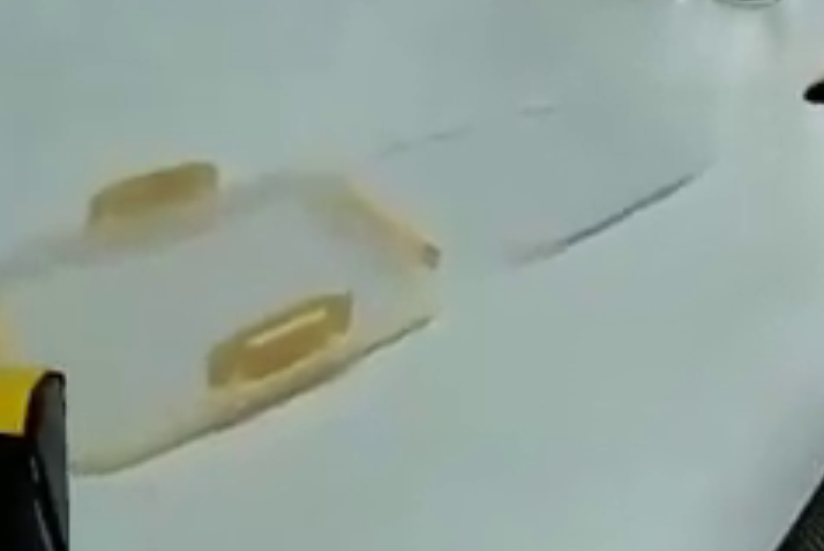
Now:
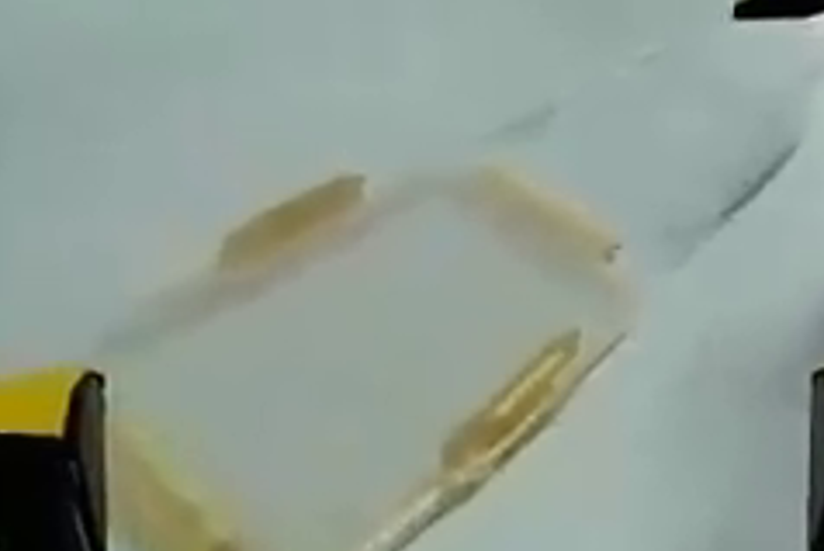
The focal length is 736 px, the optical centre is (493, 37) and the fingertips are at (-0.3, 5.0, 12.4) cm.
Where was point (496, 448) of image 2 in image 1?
[267, 382]
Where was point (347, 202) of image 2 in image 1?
[201, 188]
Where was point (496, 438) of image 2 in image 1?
[263, 371]
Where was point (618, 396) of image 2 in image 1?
[397, 368]
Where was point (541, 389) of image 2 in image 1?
[308, 339]
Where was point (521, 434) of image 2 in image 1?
[295, 380]
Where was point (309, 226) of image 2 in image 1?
[166, 203]
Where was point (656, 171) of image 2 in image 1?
[513, 198]
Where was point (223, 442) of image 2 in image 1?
[58, 349]
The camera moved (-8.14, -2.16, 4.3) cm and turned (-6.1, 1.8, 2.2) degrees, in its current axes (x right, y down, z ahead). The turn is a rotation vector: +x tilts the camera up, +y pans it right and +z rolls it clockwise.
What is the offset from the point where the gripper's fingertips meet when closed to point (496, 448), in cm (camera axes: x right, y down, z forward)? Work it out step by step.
In image 1: (267, 382)
Lens distortion: too large to triangulate
Depth by eye ≈ 18.4 cm
Right of the camera ≈ 0.1 cm
Down from the camera ≈ 11.6 cm
From the fingertips = (right, down, depth) − fingertips = (0.1, 11.6, 18.4) − (-0.3, 5.0, 12.4) = (0.4, 6.6, 6.0) cm
Would closing now pinch that exact spot? no
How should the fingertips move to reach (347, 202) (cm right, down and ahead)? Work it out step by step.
In image 1: (201, 188)
Lens distortion: too large to triangulate
Depth by eye ≈ 25.9 cm
Right of the camera ≈ -5.3 cm
Down from the camera ≈ 6.0 cm
From the fingertips = (right, down, depth) − fingertips = (-5.3, 6.0, 25.9) − (-0.3, 5.0, 12.4) = (-5.0, 1.0, 13.5) cm
Would closing now pinch that exact spot? no
